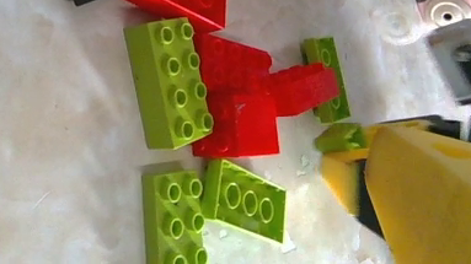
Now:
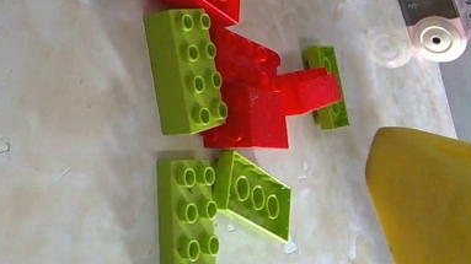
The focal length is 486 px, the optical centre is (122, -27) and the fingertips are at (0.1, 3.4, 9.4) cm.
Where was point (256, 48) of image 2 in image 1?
[245, 51]
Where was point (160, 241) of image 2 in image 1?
[147, 256]
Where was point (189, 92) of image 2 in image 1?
[171, 107]
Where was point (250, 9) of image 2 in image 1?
[242, 6]
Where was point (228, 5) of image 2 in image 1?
[212, 10]
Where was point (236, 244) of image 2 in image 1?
[229, 250]
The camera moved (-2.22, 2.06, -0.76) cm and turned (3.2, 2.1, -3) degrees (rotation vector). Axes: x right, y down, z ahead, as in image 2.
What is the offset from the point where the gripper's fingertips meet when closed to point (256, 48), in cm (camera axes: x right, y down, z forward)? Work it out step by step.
In image 1: (245, 51)
Lens distortion: small
Corrected for the turn = (245, 51) rotated by (-3.2, -2.1, 3) degrees = (222, 84)
Parallax in y = 84 − 48 = 36 px
Pixels from centre = 84 − (-27) = 111 px
Depth = (focal length × move down − pixels from centre × move ahead) ÷ parallax = (486 × 2.06 − 111 × (-0.76)) ÷ 36 = (1001.16 − (-84.36)) ÷ 36 = 1085.52 ÷ 36 = 30.2 cm
Right of the camera = (x − centre x) × depth ÷ focal length = (256 − 122) × 30.2 ÷ 486 = 8.3 cm
Down from the camera = (y − centre y) × depth ÷ focal length = (48 − (-27)) × 30.2 ÷ 486 = 4.7 cm
From the fingertips = (right, down, depth) − fingertips = (8.3, 4.7, 30.2) − (0.1, 3.4, 9.4) = (8.2, 1.3, 20.8) cm
Between the fingers? no
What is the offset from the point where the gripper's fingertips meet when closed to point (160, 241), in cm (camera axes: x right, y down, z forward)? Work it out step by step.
In image 1: (147, 256)
Lens distortion: small
Corrected for the turn = (147, 256) rotated by (-3.2, -2.1, 3) degrees = (114, 294)
Parallax in y = 294 − 241 = 53 px
Pixels from centre = 294 − (-27) = 321 px
Depth = (focal length × move down − pixels from centre × move ahead) ÷ parallax = (486 × 2.06 − 321 × (-0.76)) ÷ 53 = (1001.16 − (-243.96)) ÷ 53 = 1245.12 ÷ 53 = 23.5 cm
Right of the camera ≈ 1.9 cm
Down from the camera ≈ 13.2 cm
From the fingertips = (right, down, depth) − fingertips = (1.9, 13.2, 23.5) − (0.1, 3.4, 9.4) = (1.8, 9.8, 14.1) cm
Between the fingers? no
